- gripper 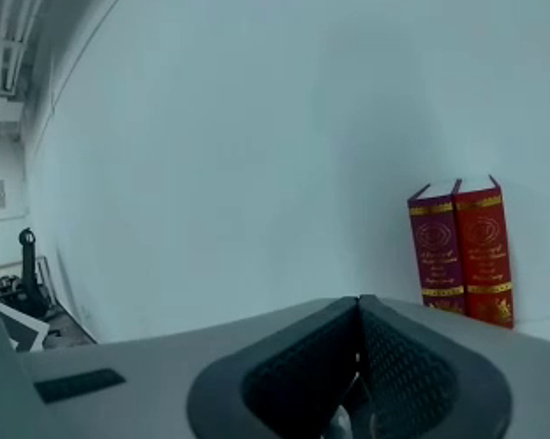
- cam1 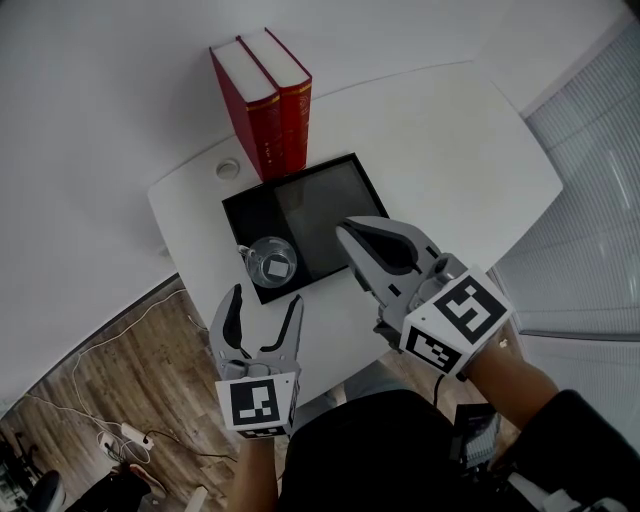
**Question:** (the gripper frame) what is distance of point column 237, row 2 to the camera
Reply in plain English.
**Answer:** Looks like 0.562m.

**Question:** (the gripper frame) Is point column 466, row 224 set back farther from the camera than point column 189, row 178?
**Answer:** No

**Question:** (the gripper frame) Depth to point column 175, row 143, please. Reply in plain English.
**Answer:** About 0.799m from the camera.

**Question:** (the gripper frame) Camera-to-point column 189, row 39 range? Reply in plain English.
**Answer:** Around 0.697m.

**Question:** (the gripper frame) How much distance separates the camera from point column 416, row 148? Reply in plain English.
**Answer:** 0.379m or so.

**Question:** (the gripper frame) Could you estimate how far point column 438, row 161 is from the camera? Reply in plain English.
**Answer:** Somewhere near 0.362m.

